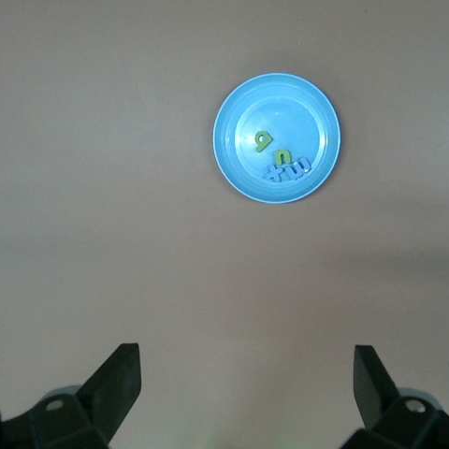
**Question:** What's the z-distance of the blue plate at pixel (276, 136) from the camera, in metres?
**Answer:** Somewhere near 0.582 metres.

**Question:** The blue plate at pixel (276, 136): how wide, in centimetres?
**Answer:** 19.8 centimetres, roughly.

